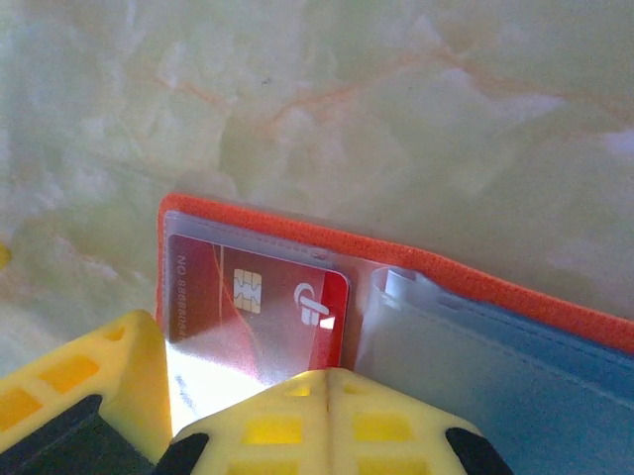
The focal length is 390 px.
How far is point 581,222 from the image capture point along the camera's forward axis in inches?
2.74

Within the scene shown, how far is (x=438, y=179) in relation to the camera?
0.079 metres

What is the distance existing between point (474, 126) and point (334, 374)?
0.195ft

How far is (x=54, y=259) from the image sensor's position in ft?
0.482

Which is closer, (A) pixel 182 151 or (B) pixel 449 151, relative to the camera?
(B) pixel 449 151

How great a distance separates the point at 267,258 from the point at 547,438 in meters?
0.071

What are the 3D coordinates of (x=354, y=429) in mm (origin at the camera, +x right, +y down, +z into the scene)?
(6, 34, 67)

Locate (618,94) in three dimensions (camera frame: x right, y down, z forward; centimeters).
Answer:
(5.0, -2.4, 6.3)

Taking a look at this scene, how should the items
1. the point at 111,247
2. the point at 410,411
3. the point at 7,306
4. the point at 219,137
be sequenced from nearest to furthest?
the point at 410,411, the point at 219,137, the point at 111,247, the point at 7,306

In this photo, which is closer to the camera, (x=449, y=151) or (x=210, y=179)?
(x=449, y=151)

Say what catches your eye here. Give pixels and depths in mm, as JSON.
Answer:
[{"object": "red card", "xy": [260, 298], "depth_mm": 101}]

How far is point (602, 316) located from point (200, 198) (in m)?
0.096

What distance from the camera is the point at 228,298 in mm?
106

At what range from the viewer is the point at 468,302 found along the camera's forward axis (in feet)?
0.253

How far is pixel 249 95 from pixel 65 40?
7.1cm

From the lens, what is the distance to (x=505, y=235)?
7.6cm

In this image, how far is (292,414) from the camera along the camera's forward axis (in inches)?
2.78

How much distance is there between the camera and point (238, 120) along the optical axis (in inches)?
3.82
